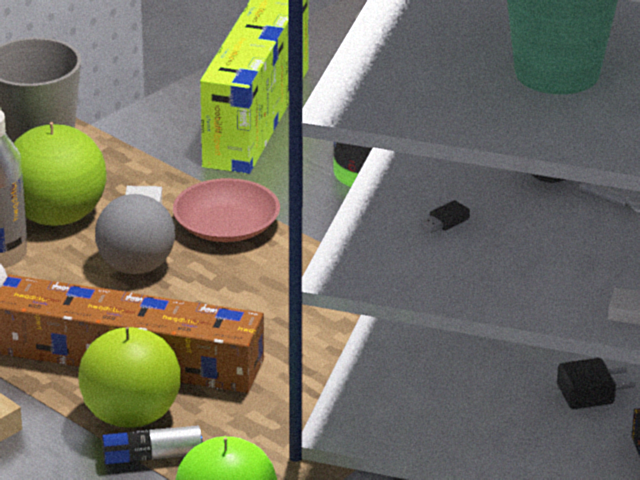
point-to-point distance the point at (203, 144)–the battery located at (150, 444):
0.40 m
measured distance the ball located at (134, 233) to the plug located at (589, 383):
0.38 m
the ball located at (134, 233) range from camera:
2.03 m
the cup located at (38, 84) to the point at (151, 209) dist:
0.17 m
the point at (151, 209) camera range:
2.04 m
